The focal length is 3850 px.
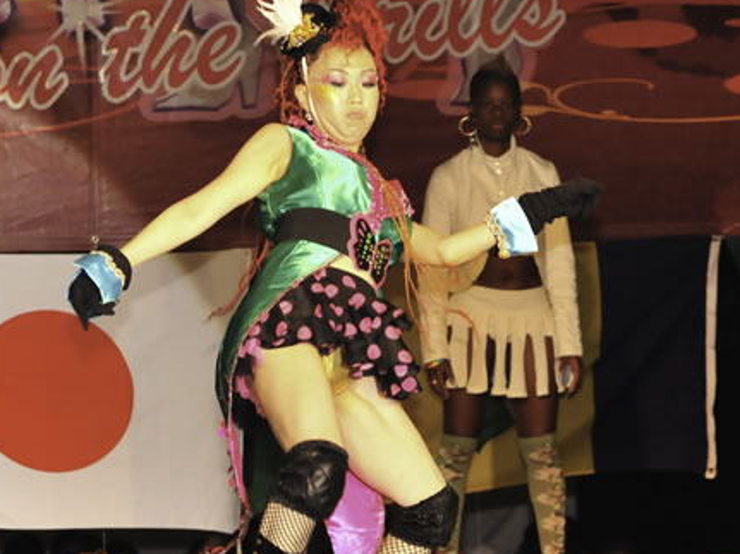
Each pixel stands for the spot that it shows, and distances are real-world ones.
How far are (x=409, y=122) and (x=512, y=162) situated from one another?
1146 mm

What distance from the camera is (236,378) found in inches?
342

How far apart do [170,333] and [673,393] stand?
1857mm

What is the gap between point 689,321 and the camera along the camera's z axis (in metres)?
14.1

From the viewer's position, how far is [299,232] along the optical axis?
28.7ft

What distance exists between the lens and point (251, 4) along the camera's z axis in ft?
47.1

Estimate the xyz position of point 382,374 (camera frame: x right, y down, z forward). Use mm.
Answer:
(27, 224, 8798)

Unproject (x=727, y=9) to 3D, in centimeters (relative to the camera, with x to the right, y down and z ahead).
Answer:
(134, -100, 1438)

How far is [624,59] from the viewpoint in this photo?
14414mm

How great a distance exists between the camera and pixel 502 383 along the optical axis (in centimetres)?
1313

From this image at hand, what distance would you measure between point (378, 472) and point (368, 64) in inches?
39.4

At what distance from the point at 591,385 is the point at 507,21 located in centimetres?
141

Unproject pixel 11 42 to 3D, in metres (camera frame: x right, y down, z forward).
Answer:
(-1.33, -0.87, 14.26)

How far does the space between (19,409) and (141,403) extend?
17.3 inches

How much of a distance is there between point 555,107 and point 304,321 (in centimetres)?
603

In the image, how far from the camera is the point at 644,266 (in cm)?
1420

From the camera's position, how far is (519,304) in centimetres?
1320

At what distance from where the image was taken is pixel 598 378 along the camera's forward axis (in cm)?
1418
